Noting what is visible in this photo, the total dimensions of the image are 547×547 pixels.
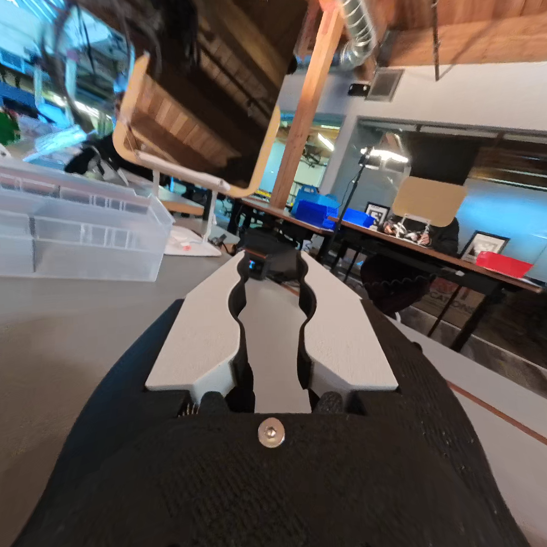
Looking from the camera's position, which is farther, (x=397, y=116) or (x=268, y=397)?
(x=397, y=116)

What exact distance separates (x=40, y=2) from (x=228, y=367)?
7.14 meters

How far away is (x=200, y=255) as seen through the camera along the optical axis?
0.52 m

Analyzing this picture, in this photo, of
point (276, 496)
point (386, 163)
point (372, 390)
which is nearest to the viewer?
point (276, 496)

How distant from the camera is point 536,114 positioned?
252.5 centimetres

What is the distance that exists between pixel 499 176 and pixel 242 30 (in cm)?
376.1

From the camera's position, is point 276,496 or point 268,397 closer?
point 276,496

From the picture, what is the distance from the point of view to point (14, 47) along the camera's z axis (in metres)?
3.89

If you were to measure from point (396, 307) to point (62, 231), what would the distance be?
2.23 m

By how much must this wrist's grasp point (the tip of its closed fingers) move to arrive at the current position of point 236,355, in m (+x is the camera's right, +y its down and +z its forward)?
(-0.011, 0.039, -0.081)

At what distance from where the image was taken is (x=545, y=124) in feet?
8.19

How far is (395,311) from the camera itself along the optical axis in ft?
6.88

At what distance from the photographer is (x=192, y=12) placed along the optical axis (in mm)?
503

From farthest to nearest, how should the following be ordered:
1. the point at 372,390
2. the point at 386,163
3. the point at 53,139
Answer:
the point at 386,163 → the point at 53,139 → the point at 372,390

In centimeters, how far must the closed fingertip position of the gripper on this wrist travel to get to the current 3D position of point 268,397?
15.1

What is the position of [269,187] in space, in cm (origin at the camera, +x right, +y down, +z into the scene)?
(-7.2, -174.0, 464.8)

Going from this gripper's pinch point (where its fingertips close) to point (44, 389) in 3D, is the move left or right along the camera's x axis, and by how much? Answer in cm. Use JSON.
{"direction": "left", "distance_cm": 16.7}

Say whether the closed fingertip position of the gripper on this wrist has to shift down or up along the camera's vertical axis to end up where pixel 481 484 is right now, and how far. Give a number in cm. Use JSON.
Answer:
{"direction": "down", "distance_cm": 5.6}

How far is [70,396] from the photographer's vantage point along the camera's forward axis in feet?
0.55

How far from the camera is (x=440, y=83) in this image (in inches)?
117.14

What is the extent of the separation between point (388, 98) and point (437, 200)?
2983 mm

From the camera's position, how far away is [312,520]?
39mm

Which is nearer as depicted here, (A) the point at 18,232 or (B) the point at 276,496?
(B) the point at 276,496

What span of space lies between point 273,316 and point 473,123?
3.98 meters

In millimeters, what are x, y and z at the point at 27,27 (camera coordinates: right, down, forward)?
(-4184, -4184, 3903)

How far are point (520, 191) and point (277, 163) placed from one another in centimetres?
367.5

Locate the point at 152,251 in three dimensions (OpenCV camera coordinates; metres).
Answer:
(-0.175, -0.032, 0.332)
